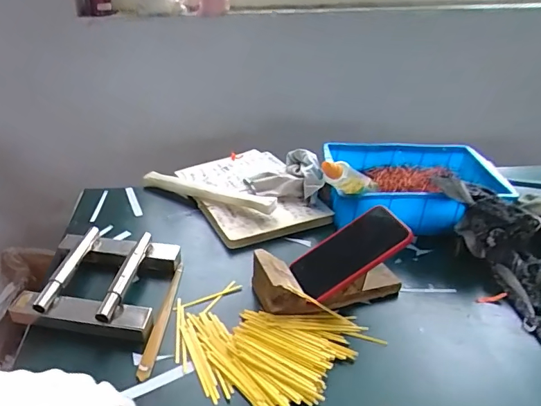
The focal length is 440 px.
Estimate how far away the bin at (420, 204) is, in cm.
81.3
